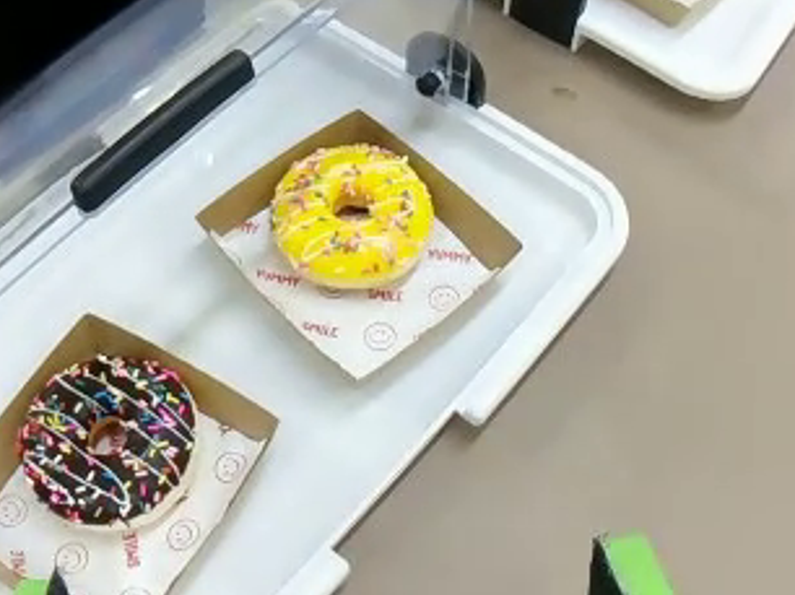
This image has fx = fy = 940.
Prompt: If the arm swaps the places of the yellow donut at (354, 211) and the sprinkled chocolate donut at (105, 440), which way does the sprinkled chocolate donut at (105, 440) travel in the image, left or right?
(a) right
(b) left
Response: a

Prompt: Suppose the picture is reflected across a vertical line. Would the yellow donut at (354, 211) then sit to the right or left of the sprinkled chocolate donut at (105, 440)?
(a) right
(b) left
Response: b

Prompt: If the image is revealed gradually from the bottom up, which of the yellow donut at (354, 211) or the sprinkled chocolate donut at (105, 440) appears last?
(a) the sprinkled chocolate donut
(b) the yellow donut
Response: b

